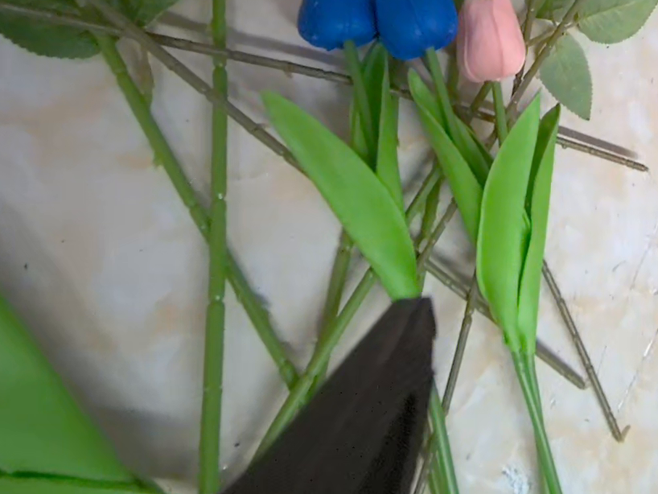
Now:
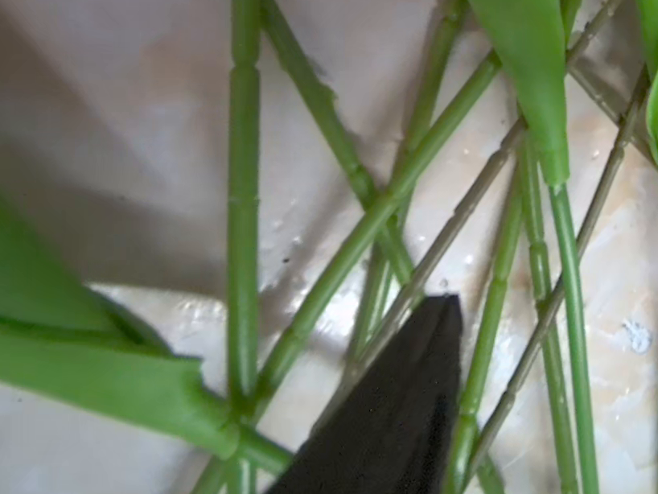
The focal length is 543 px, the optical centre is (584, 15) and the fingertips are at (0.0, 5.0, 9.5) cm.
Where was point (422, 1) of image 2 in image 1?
[328, 242]
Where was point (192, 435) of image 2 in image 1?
out of view
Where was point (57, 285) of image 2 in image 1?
[103, 453]
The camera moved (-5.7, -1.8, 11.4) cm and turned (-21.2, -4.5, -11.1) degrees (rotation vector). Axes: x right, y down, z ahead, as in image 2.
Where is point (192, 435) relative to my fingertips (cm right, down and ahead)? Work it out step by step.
In image 1: out of view, so can't triangulate
Depth ~ 10.8 cm
Right of the camera ~ -7.8 cm
Down from the camera ~ 7.9 cm
Offset = (right, down, depth) - fingertips = (-7.8, 7.9, 10.8) - (0.0, 5.0, 9.5) = (-7.8, 2.9, 1.3) cm
Would the fingertips close on that exact spot? no
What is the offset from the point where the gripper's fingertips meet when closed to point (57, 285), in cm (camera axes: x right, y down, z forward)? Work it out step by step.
In image 1: (103, 453)
Lens distortion: small, but non-square pixels can throw off triangulation
Depth ~ 9.6 cm
Right of the camera ~ -9.4 cm
Down from the camera ~ 4.5 cm
Offset = (right, down, depth) - fingertips = (-9.4, 4.5, 9.6) - (0.0, 5.0, 9.5) = (-9.4, -0.5, 0.1) cm
Would the fingertips close on that exact spot? no
